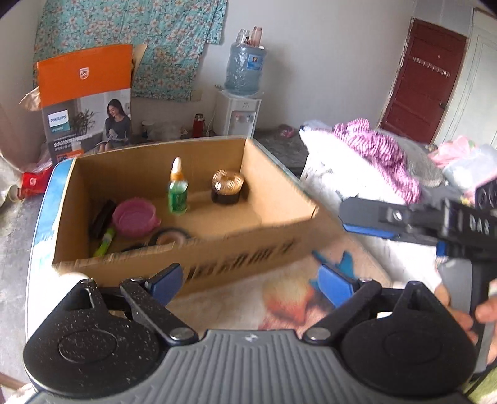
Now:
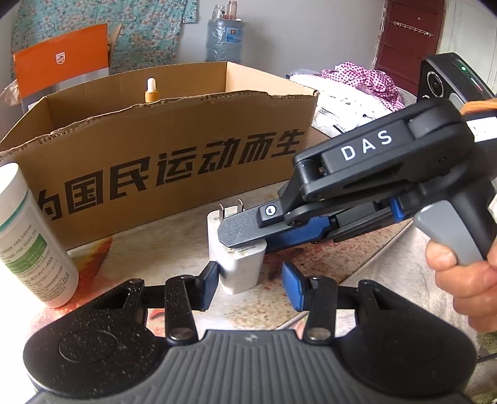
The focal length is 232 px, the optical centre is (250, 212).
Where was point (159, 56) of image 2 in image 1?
[180, 74]
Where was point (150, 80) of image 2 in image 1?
[176, 160]
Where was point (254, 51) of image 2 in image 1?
[273, 78]
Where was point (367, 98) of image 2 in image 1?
[370, 171]
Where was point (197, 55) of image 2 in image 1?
[217, 77]
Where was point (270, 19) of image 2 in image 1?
[293, 47]
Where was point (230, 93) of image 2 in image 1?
[246, 230]
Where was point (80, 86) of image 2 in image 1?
[111, 152]
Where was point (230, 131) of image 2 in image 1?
[243, 249]
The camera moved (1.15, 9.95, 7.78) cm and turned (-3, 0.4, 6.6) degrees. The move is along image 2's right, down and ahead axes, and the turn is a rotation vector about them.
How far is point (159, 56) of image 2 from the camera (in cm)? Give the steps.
In image 1: (180, 74)
Lens distortion: too large to triangulate
Depth ~ 128.8 cm
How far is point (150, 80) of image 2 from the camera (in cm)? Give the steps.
In image 1: (176, 160)
Lens distortion: too large to triangulate
Depth ~ 26.1 cm
